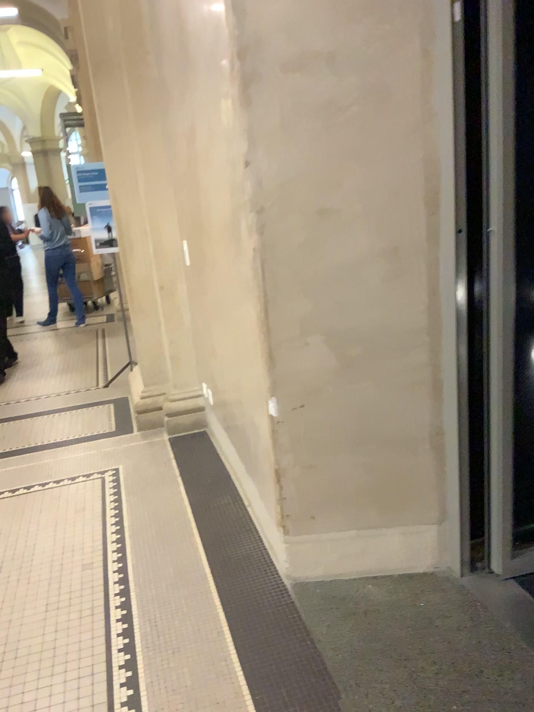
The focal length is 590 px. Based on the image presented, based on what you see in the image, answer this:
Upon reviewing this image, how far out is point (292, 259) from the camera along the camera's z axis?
198cm

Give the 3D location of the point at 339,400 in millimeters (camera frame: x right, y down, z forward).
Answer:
(255, 167, 2119)

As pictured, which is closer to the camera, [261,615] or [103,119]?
[261,615]

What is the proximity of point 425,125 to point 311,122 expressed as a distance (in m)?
0.36

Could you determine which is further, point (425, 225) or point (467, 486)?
point (467, 486)

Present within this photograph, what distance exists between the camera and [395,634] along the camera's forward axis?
1.97 m

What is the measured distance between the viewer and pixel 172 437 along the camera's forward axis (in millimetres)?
3836

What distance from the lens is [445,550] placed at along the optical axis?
2281 millimetres

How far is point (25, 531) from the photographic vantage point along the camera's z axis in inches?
113

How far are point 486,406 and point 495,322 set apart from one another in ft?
0.98

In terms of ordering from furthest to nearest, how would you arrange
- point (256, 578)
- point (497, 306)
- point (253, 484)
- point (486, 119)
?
point (253, 484) > point (256, 578) > point (497, 306) > point (486, 119)

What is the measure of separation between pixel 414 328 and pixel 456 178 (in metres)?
0.51

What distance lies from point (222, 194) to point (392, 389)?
0.96m

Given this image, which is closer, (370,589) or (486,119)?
(486,119)

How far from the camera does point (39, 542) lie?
9.05 ft

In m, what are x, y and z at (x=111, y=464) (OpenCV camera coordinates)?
(-0.93, 0.66, 3.52)

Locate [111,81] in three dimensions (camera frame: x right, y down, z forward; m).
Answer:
(-0.93, -1.62, 3.51)

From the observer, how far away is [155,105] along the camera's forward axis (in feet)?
11.3

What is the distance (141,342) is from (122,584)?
6.25ft

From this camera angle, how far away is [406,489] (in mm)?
2217

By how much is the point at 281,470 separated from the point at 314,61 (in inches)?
54.5

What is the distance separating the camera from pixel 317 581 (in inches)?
90.0

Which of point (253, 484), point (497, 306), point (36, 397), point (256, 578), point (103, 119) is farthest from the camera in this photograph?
point (36, 397)
